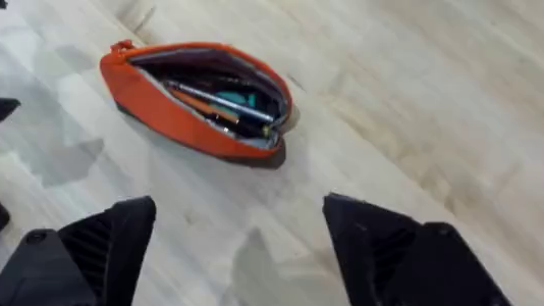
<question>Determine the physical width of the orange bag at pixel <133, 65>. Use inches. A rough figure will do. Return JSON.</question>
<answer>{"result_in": 4}</answer>
